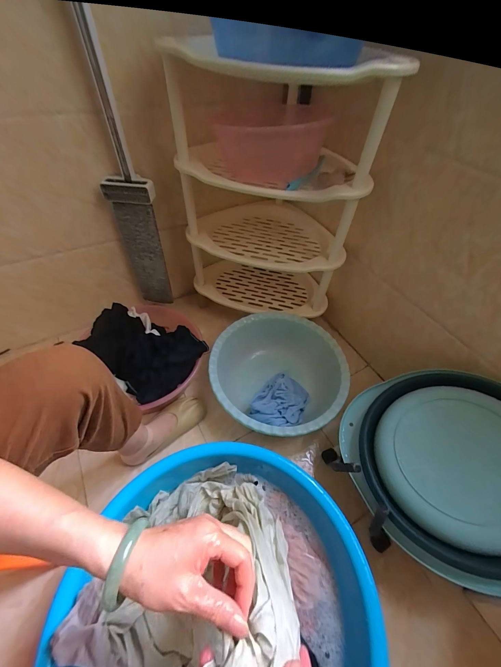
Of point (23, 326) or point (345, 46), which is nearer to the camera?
point (345, 46)

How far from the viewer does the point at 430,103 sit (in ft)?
1.63

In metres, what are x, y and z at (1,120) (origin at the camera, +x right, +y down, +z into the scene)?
(-0.470, -0.403, 0.513)

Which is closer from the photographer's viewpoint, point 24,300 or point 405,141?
point 405,141

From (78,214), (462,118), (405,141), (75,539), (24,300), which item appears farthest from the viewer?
(24,300)

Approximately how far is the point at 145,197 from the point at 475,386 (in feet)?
2.81

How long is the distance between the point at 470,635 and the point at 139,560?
0.68 m

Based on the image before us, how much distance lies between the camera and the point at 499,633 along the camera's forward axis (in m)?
0.51

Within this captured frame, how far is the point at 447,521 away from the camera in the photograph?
452mm

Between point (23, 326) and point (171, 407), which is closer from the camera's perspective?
point (171, 407)

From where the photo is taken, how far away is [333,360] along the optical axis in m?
0.81

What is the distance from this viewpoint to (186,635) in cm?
38.9

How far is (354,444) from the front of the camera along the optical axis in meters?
0.62

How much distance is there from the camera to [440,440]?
0.52 meters

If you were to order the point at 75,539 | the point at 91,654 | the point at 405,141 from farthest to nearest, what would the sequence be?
the point at 405,141 → the point at 91,654 → the point at 75,539

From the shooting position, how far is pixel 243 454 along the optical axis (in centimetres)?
56.0

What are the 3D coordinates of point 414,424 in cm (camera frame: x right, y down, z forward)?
(33.1, 18.5, 54.9)

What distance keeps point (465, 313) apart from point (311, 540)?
57.9 centimetres

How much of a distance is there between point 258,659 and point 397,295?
2.510 ft

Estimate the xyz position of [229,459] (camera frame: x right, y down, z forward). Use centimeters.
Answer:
(-4.4, 26.1, 56.3)

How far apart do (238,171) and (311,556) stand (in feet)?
2.93

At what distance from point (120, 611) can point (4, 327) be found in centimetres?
80.8

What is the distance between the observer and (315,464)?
0.72 metres
